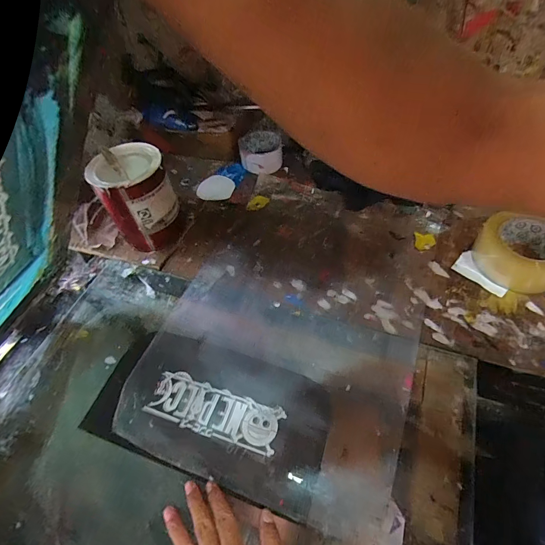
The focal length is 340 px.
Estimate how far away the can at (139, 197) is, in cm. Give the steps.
Edges: (110, 148), (173, 243)
Real size ≈ 18.8 cm
Size in the image = √((173 − 110)² + (243 − 148)²) = 114 px
Distance from the camera = focal length × real size / size in the image = 340 × 18.8 / 114 = 56.1 cm
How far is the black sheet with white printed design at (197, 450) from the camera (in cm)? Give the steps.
Edges: (115, 370), (322, 460)
Real size ≈ 27.6 cm
Size in the image = √((322 − 115)² + (460 − 370)²) = 226 px
Distance from the camera = focal length × real size / size in the image = 340 × 27.6 / 226 = 41.5 cm
